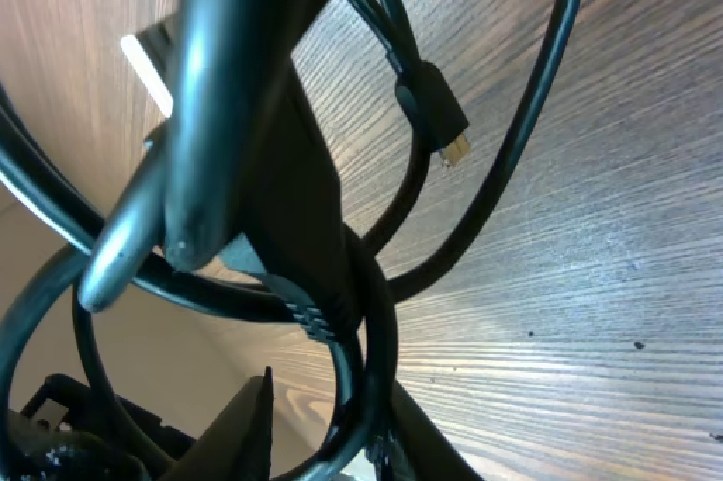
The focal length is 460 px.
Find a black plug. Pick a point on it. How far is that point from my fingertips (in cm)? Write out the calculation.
Where the fingertips would meet: pixel (323, 397), depth ~ 9.5 cm
Black plug: pixel (433, 111), depth ~ 11.9 cm
Forward = object depth - fingertip depth = 11.9 - 9.5 = 2.4 cm
Right of the fingertips ~ 2.9 cm
Down from the fingertips ~ -6.6 cm
Distance = sqrt(forward**2 + right**2 + down**2) = sqrt(2.4**2 + 2.9**2 + (-6.6)**2) = 7.6 cm
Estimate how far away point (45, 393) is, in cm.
16.5
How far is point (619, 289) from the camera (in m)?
0.17
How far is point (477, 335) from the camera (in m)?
0.26
